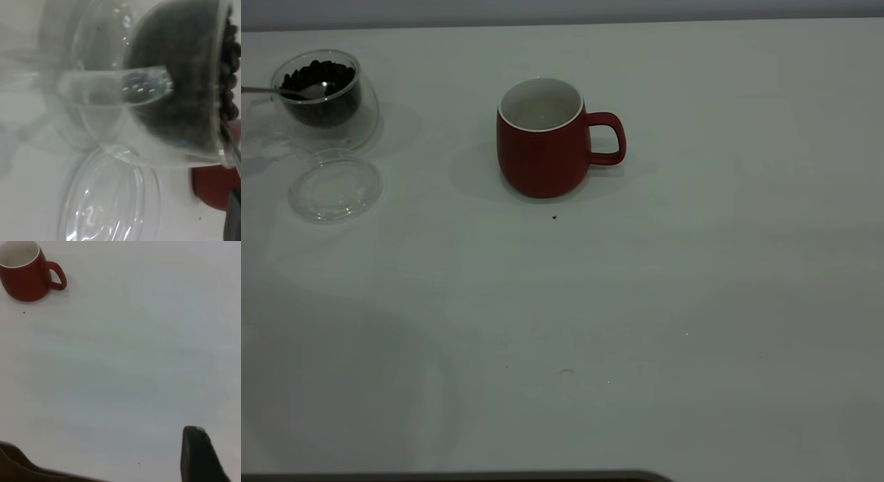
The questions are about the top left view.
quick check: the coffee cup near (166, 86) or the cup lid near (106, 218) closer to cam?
Closer: the coffee cup

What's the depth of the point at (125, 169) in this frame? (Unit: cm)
Maybe 26.9cm.

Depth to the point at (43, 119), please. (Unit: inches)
The camera is 7.5in from the point at (43, 119).

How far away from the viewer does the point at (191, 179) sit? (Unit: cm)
About 40.0cm.

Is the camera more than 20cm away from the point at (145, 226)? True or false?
true

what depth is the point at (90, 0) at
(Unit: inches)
Maybe 8.5in.

